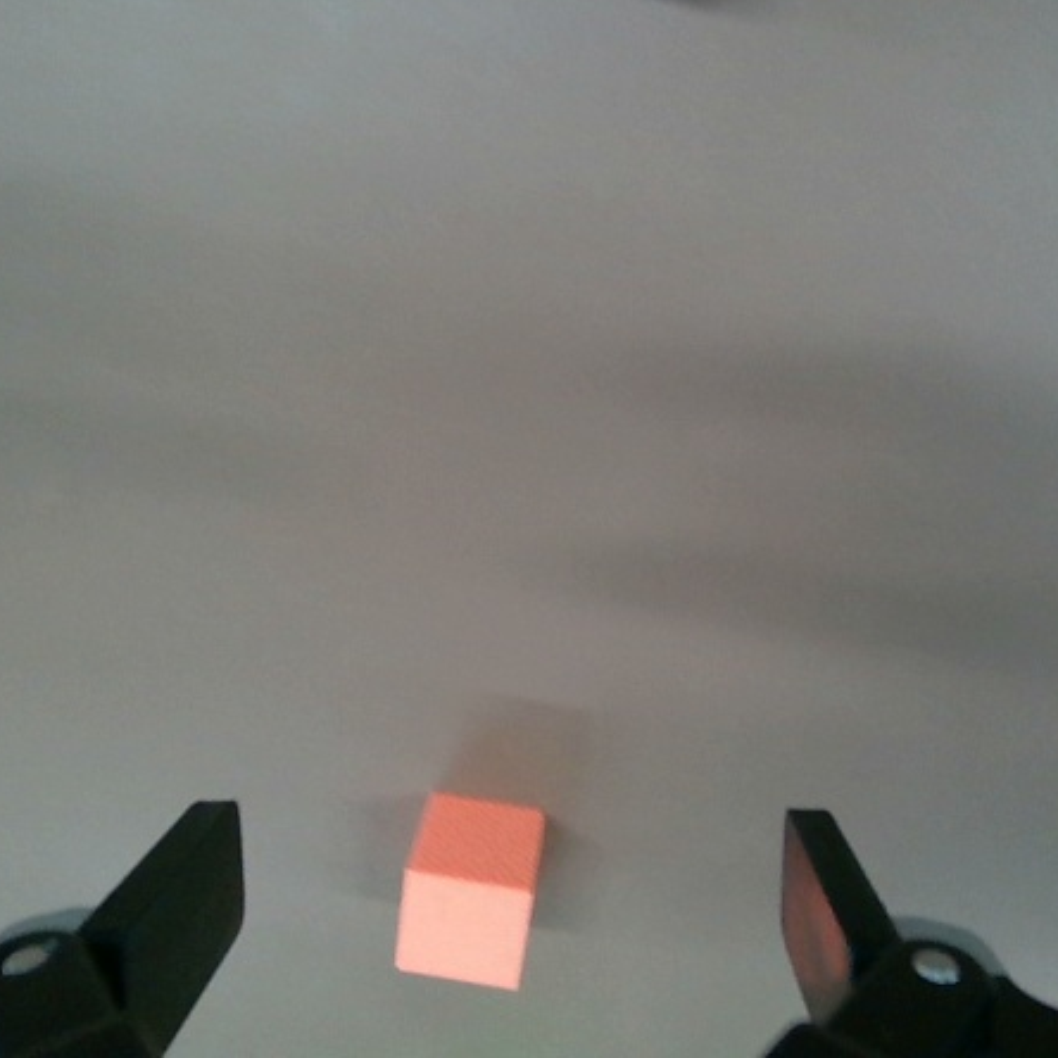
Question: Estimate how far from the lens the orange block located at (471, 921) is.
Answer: It's about 43.8 centimetres away.

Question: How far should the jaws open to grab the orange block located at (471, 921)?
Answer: That'd be about 6.3 centimetres.

